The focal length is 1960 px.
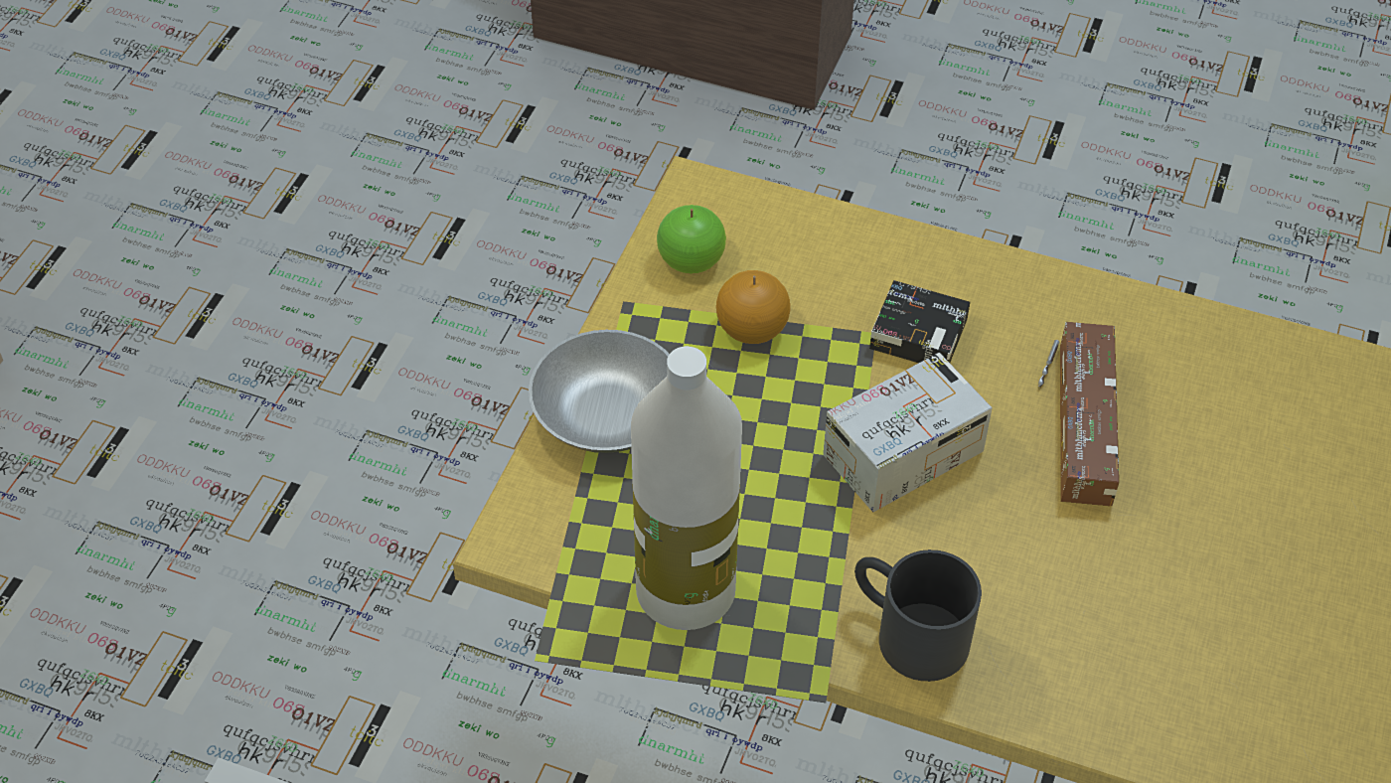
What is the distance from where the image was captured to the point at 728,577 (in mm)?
1673

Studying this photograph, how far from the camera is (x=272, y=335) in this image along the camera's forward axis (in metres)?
3.019

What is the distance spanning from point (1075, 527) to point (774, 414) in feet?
0.976

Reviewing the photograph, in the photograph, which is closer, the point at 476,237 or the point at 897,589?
the point at 897,589

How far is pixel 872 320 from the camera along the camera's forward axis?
1.927 m

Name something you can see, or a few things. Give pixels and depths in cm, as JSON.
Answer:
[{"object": "bowl", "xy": [595, 388], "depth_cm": 186.5}, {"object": "box", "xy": [918, 323], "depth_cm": 188.7}]

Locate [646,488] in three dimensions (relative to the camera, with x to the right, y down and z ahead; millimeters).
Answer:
(-39, 77, 1562)

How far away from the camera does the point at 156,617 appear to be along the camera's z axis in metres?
2.698

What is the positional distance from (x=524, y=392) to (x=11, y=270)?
33.78 inches

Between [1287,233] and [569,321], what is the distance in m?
1.166

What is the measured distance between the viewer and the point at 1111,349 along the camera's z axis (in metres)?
1.855

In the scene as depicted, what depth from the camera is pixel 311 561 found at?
9.044ft

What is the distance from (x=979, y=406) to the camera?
177.3 cm

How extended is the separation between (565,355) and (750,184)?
313 millimetres

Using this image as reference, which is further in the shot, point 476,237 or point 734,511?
point 476,237

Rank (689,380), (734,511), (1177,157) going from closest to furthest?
(689,380) < (734,511) < (1177,157)

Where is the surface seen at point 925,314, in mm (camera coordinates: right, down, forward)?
(222, -74, 1894)

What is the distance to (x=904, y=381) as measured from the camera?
179.1 cm
